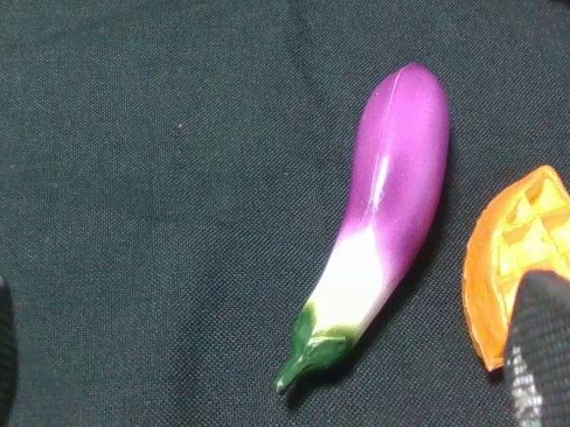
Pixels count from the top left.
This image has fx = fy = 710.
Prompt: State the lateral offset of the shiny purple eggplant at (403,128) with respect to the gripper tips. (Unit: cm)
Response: right: 8.4 centimetres

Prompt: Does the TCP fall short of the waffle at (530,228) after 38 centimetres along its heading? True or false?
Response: false

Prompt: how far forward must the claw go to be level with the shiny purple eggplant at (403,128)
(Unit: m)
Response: 0.240 metres

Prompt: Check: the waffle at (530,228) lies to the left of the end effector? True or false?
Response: false

